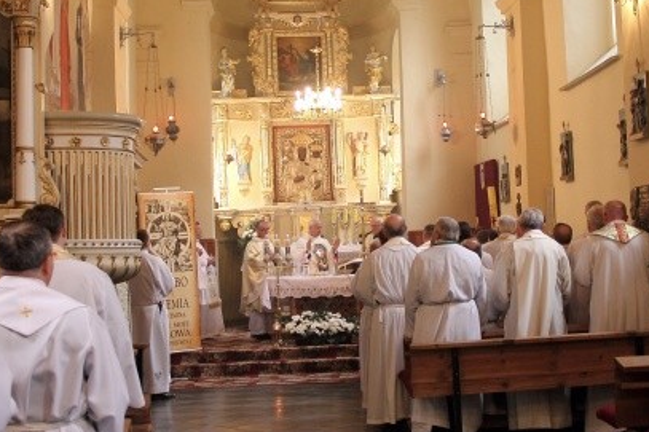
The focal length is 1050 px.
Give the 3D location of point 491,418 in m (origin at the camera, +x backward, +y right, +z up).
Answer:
(-8.50, 1.36, -1.64)

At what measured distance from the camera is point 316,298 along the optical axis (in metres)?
15.2

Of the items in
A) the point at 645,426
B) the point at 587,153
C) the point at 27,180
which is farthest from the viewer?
the point at 587,153

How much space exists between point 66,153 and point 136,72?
9.91 m

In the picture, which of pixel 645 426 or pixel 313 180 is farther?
pixel 313 180

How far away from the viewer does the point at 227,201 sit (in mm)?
20214

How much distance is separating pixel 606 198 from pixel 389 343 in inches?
153

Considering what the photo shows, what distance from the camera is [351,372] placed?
13.0 metres

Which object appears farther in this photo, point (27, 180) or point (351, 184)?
point (351, 184)

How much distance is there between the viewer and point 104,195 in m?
8.56

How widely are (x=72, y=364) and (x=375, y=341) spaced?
5833mm

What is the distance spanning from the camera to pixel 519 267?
27.8 ft

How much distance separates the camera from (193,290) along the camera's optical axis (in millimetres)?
13607

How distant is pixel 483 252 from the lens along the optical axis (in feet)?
34.7

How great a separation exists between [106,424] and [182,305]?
32.8 ft

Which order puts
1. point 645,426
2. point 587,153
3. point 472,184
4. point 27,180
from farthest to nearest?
point 472,184
point 587,153
point 27,180
point 645,426

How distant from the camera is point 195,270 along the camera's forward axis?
13690mm

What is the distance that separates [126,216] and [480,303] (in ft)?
9.85

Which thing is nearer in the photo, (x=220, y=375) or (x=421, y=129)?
(x=220, y=375)

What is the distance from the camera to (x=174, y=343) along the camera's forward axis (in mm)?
13442

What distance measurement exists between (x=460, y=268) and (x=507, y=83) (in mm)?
8695

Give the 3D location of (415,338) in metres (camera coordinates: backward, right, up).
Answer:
(-8.50, 0.73, -0.99)

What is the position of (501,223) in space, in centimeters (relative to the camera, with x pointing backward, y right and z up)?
(-977, 165, -7)
